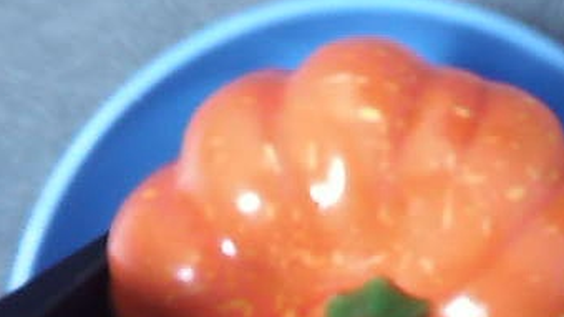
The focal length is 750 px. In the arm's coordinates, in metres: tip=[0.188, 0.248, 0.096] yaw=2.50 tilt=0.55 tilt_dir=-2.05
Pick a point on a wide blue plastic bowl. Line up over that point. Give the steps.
Wide blue plastic bowl: at (133, 135)
Spot straight below the gripper: (382, 247)
Gap right in the picture: about -0.053 m
Gap up in the picture: about 0.021 m
Picture right, in the arm's axes = (cos(yaw), sin(yaw)) = (cos(2.50), sin(2.50)) = (-0.801, 0.598)
Picture up, in the arm's axes = (-sin(yaw), cos(yaw)) = (-0.598, -0.801)
Move = gap right * picture right + gap up * picture up = -0.053 * (-0.801, 0.598) + 0.021 * (-0.598, -0.801) = (0.030, -0.049) m
Target = tip + move = (0.188, 0.248) + (0.030, -0.049) = (0.218, 0.199) m
Length of the move = sqrt(0.030^2 + (-0.049)^2) = 0.057 m
Lined up before the move (within 0.02 m)? 0.057 >= 0.02, so no
